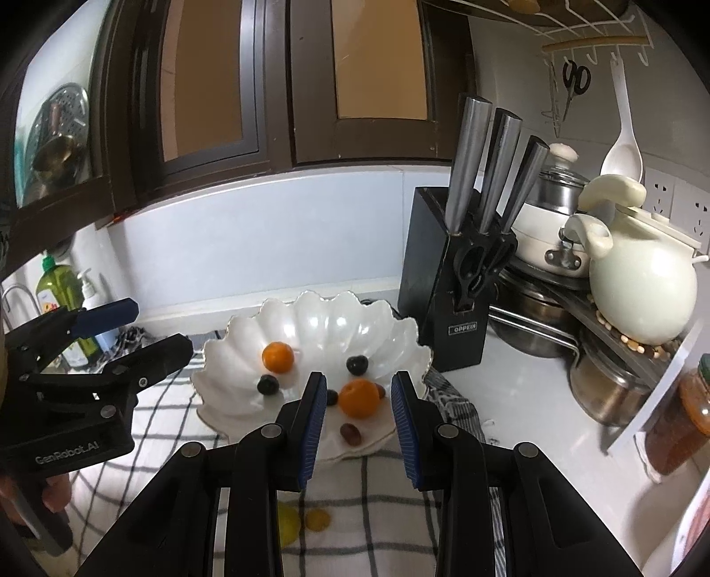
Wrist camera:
Can you tell how far the spot at (460, 448) is from the camera in cm? 7 cm
Does the spot at (270, 477) or the spot at (443, 163) sit farther from the camera? the spot at (443, 163)
Note to self: check how much farther the spot at (388, 511) is from the camera than the spot at (258, 439). (Unit: cm) 13 cm
